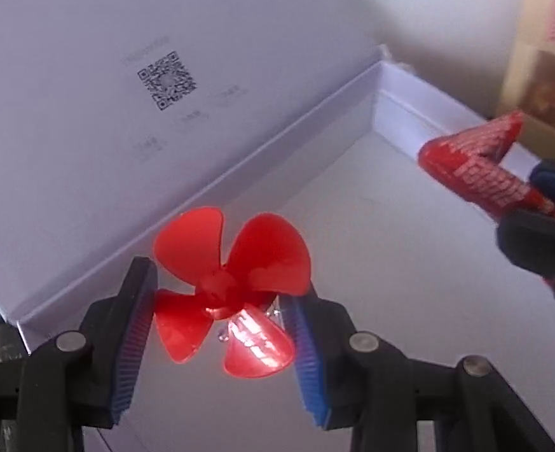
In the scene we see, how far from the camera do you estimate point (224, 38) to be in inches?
5.98

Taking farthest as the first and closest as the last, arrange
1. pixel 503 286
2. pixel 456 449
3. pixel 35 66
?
1. pixel 503 286
2. pixel 35 66
3. pixel 456 449

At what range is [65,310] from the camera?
5.71 inches

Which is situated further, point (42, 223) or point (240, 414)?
point (240, 414)

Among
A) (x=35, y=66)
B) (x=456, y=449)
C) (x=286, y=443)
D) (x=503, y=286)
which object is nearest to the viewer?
(x=456, y=449)

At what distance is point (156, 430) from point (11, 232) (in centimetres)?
11.1

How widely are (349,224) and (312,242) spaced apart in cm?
2.3

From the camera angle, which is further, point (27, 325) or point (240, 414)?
point (240, 414)

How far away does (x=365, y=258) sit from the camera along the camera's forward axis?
200mm

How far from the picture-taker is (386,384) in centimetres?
7.3

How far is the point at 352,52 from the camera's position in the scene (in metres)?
0.183

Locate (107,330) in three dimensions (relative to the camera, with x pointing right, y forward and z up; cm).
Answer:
(-3.8, 8.2, -2.5)

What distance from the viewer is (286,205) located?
0.217m

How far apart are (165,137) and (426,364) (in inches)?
4.82

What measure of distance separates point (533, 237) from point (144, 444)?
175mm

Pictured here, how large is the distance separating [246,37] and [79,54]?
7.3 cm

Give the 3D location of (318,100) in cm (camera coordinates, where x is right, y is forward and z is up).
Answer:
(2.0, 17.7, 5.8)

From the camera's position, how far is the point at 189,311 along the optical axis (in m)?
0.110

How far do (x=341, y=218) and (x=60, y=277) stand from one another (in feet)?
0.470

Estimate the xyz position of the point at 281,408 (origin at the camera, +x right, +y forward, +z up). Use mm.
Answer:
(5, 167, -84)

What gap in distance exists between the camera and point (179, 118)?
0.487ft

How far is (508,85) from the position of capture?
6.97 inches
